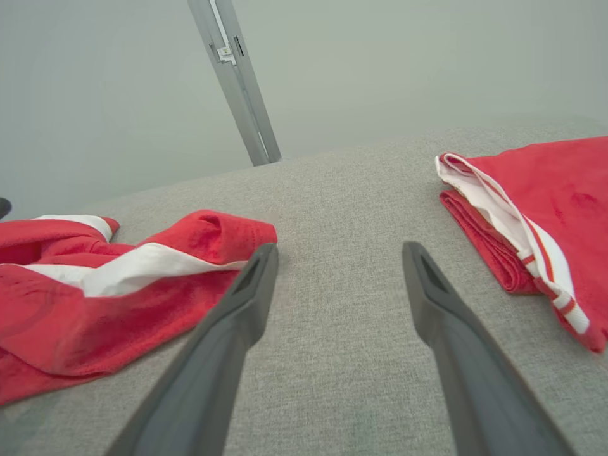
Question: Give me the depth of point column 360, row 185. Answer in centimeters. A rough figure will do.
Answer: Approximately 31 centimeters

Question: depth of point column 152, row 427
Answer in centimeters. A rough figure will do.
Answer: Approximately 6 centimeters

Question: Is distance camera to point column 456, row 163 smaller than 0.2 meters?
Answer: No

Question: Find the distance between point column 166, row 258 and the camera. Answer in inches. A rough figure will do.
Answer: Approximately 8 inches

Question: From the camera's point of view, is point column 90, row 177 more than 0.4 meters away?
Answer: Yes

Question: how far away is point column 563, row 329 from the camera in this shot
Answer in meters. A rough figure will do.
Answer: Approximately 0.16 meters

